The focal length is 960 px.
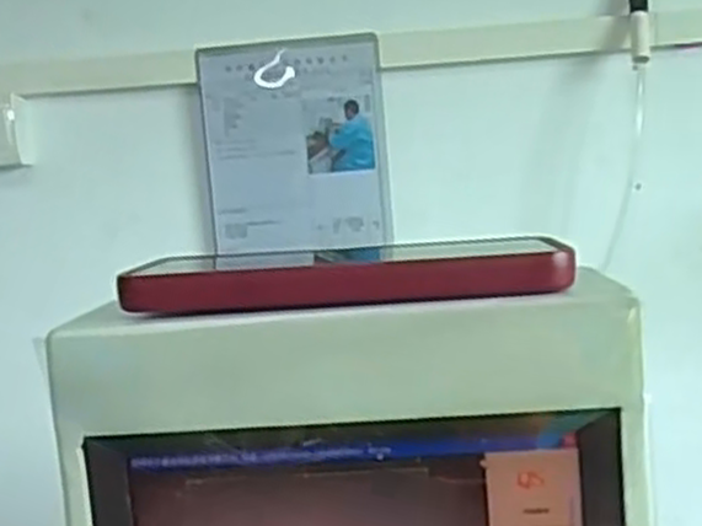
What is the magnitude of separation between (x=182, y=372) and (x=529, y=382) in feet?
0.42

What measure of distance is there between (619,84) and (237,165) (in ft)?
1.47

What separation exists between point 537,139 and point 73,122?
55.1 cm

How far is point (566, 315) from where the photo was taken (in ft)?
1.13

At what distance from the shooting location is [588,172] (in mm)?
1129

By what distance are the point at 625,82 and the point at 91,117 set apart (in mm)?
623

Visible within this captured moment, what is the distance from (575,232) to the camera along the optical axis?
1.12m

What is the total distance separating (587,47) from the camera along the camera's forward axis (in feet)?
3.61

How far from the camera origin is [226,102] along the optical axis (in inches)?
43.95

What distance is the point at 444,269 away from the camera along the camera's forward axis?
0.35 meters

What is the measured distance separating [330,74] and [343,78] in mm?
16

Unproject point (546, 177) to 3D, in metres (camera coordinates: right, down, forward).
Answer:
(0.230, -0.101, 1.140)

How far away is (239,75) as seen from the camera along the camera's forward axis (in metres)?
1.11

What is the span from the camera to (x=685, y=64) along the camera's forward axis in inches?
42.85

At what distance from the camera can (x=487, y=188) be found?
1150mm

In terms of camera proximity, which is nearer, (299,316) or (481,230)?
(299,316)

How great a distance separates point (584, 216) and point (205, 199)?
0.45 m

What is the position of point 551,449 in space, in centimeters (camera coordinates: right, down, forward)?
(7.2, 6.7, 34.9)

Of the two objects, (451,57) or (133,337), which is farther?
(451,57)

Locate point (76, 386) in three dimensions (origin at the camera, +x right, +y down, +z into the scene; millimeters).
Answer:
(-102, 46, 355)

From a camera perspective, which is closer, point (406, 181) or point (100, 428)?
point (100, 428)
